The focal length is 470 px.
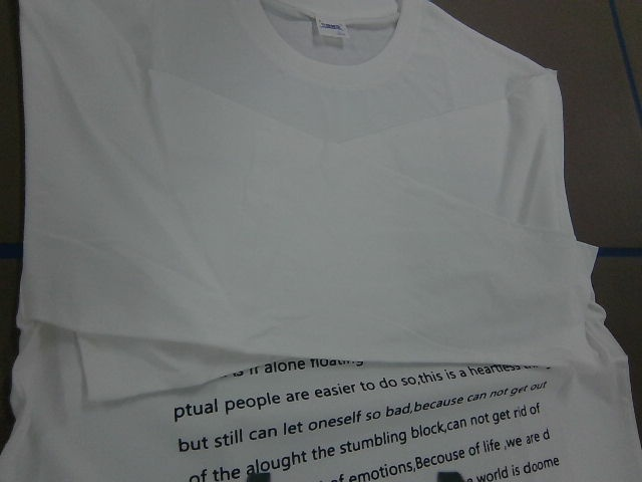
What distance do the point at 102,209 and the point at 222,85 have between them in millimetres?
140

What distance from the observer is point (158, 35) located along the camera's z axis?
1.221ft

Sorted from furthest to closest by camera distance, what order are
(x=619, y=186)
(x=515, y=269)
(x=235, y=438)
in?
(x=619, y=186)
(x=515, y=269)
(x=235, y=438)

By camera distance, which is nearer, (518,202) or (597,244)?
(518,202)

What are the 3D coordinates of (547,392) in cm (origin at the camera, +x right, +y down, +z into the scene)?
(20.3, 13.3, 41.9)

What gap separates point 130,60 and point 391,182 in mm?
233

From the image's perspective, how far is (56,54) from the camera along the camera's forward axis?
33.9 cm

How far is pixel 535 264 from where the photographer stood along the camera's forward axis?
1.452 feet

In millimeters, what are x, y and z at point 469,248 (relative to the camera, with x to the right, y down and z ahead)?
(135, 4, 424)

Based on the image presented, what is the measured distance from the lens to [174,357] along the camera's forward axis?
31.4 cm

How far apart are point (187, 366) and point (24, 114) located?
0.679ft

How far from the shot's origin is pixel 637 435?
0.440 metres

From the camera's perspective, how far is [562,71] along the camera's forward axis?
1.781 ft

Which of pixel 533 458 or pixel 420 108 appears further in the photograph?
pixel 420 108

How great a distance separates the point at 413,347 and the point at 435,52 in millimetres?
298

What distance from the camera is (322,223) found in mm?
379

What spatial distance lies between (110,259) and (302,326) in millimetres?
142

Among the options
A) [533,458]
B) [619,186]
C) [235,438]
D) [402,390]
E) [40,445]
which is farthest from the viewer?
[619,186]

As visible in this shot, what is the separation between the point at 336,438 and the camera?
0.340 meters

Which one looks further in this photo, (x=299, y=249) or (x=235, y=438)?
(x=299, y=249)

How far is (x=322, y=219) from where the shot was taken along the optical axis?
380 mm

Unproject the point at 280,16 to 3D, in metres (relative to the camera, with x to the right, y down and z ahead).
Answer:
(-0.037, -0.204, 0.419)

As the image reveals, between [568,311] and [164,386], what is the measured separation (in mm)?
368
